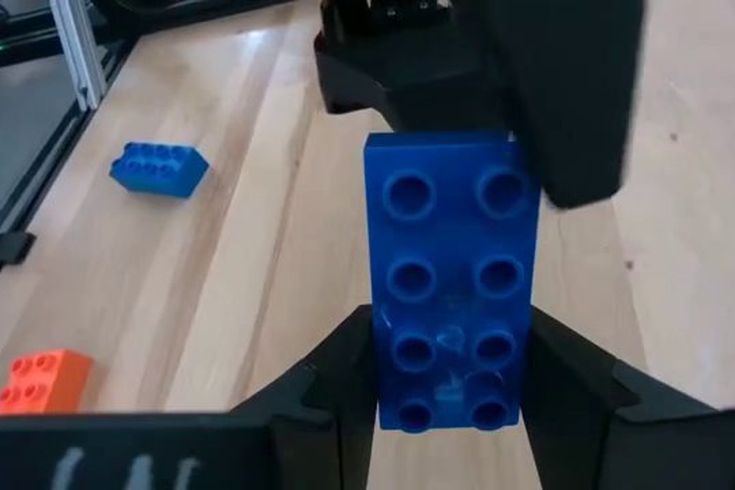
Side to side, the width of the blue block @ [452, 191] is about 30 millimeters.
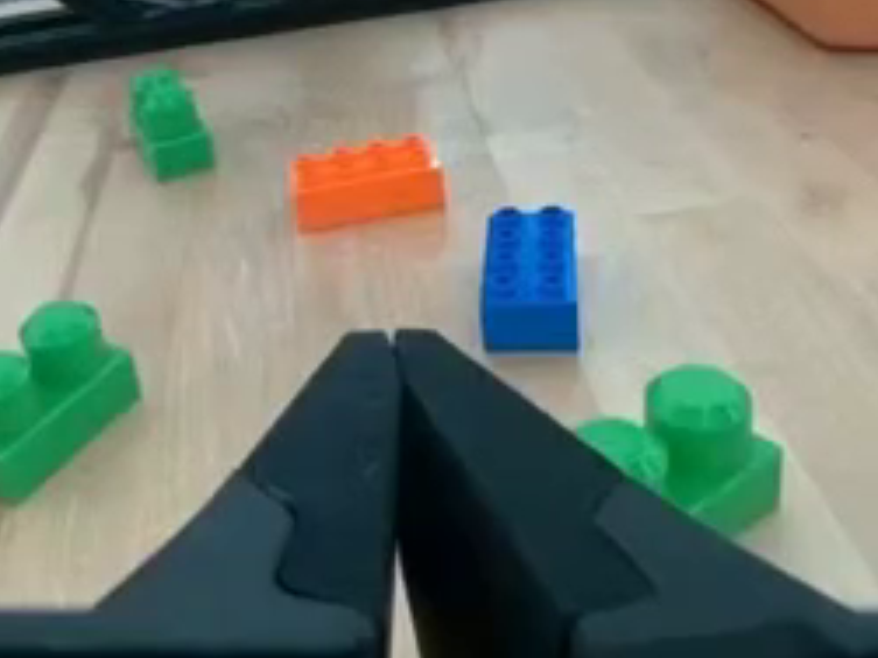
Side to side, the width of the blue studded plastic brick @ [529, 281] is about 30 millimeters.
